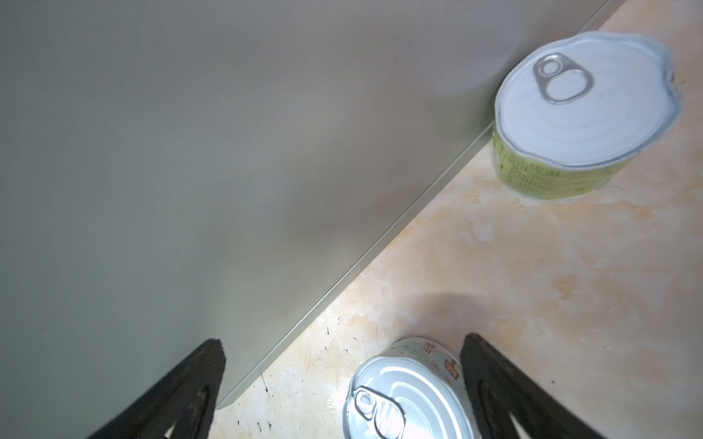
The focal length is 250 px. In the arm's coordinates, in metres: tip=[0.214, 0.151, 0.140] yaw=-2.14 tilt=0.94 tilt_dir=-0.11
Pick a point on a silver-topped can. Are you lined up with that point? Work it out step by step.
Silver-topped can: at (407, 395)
Spot straight below the gripper: (421, 322)
Gap right in the picture ≈ 0.003 m
Gap up in the picture ≈ -0.031 m
Picture right, in the arm's axes = (cos(yaw), sin(yaw)) = (cos(-2.14), sin(-2.14)) = (-0.539, -0.842)
Picture up, in the arm's axes = (-sin(yaw), cos(yaw)) = (0.842, -0.539)
Move = gap right × picture right + gap up × picture up = 0.003 × (-0.539, -0.842) + (-0.031) × (0.842, -0.539) = (-0.028, 0.014) m
Goal = tip + move = (0.214, 0.151) + (-0.028, 0.014) = (0.186, 0.165) m
Length of the move = √((-0.028)² + 0.014²) = 0.031 m
Lined up (within 0.02 m)? 0.031 ≥ 0.02, so no
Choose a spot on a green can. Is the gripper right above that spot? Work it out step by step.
Green can: at (570, 114)
Spot straight below the gripper: (421, 322)
Gap right in the picture ≈ 0.106 m
Gap up in the picture ≈ 0.105 m
Picture right, in the arm's axes = (cos(yaw), sin(yaw)) = (cos(-2.14), sin(-2.14)) = (-0.539, -0.842)
Picture up, in the arm's axes = (-sin(yaw), cos(yaw)) = (0.842, -0.539)
Move = gap right × picture right + gap up × picture up = 0.106 × (-0.539, -0.842) + 0.105 × (0.842, -0.539) = (0.031, -0.146) m
Goal = tip + move = (0.214, 0.151) + (0.031, -0.146) = (0.245, 0.005) m
Length of the move = √(0.031² + (-0.146)²) = 0.149 m
Lined up (within 0.02 m)? 0.149 ≥ 0.02, so no
